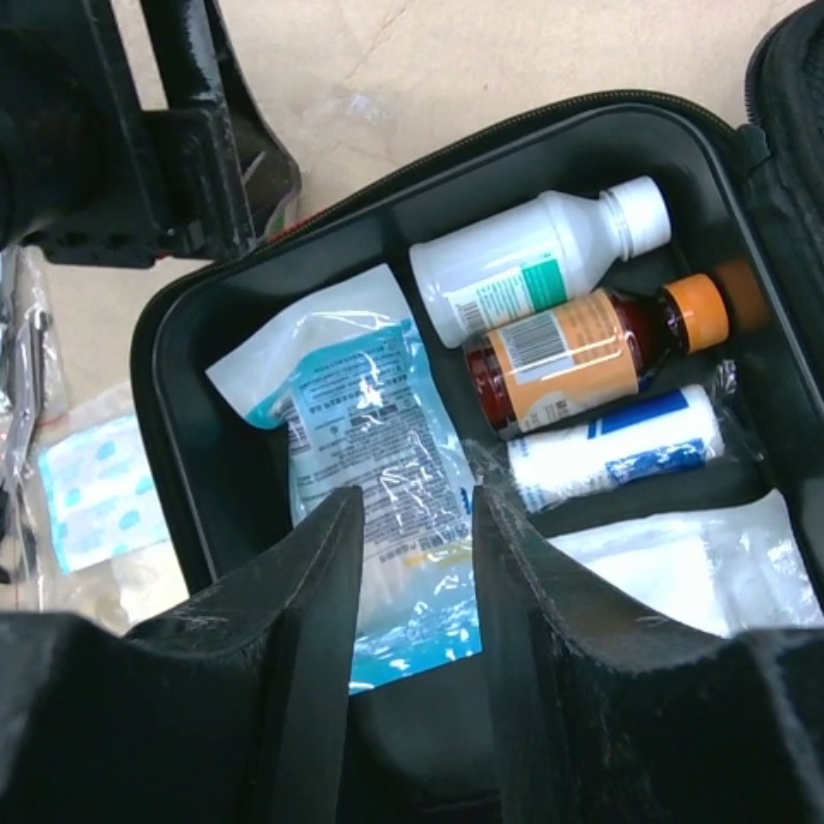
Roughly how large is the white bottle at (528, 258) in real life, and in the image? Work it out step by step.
True size ≈ 9.9 cm
Opposite edges: (425, 300), (665, 203)
Size in pixels = √((665 - 425)² + (300 - 203)²) = 259 px
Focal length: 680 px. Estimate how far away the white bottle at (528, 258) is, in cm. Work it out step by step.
Depth = focal length · true size / size in pixels = 680 · 9.9 / 259 = 26.0 cm
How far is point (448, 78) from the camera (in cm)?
32.0
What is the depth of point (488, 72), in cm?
31.6
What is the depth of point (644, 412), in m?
0.26
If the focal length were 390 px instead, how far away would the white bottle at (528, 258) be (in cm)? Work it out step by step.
Depth = focal length · true size / size in pixels = 390 · 9.9 / 259 = 14.9 cm
